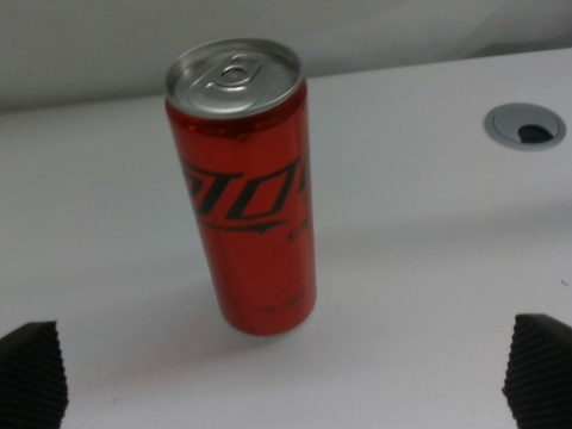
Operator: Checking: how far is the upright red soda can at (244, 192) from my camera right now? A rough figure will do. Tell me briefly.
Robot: 190mm, roughly.
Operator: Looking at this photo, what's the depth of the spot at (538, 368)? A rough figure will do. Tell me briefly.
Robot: The depth is 108mm.
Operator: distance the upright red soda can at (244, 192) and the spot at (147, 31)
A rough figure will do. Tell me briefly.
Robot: I get 300mm.
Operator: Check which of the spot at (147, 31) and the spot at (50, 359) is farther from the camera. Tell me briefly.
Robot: I think the spot at (147, 31).
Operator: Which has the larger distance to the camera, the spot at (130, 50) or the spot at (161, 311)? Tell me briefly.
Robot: The spot at (130, 50) is the more distant one.
